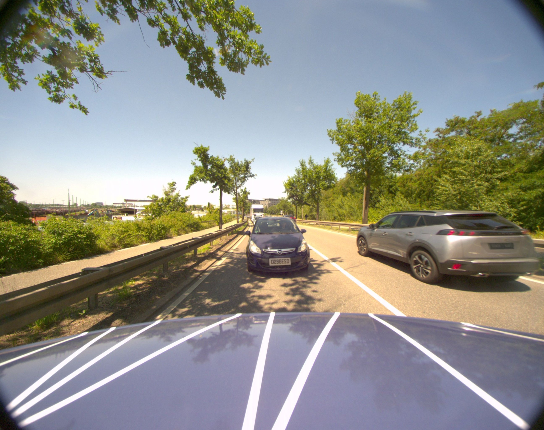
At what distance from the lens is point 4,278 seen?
452 centimetres

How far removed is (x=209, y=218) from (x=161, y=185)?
22.3ft

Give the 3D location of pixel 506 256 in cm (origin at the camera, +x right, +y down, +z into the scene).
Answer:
(321, 55, 263)

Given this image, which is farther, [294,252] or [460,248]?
[294,252]

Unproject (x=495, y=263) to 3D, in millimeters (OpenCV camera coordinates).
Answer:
(3095, 644, 2663)

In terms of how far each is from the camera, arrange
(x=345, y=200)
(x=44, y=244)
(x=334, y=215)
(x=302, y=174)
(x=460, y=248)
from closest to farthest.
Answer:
1. (x=460, y=248)
2. (x=44, y=244)
3. (x=302, y=174)
4. (x=345, y=200)
5. (x=334, y=215)

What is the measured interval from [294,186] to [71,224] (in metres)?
33.3

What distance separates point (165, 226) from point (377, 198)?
3561 centimetres

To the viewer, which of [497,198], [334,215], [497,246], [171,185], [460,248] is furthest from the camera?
[334,215]

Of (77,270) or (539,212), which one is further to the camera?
(539,212)

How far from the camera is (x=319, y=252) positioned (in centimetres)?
820

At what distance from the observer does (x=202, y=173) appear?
12.7 metres

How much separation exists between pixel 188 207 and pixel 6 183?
12103mm

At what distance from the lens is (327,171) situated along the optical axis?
25.6 m

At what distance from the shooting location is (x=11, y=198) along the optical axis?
835 centimetres

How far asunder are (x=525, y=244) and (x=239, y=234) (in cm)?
1427

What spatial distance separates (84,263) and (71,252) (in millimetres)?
479

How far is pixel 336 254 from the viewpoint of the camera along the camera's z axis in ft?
25.0

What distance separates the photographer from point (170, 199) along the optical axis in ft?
64.2

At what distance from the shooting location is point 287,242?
5.06m

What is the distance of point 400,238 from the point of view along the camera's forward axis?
15.4 feet

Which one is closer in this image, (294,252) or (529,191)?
(294,252)

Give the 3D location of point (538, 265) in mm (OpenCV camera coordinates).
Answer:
(3193, 586, 2299)
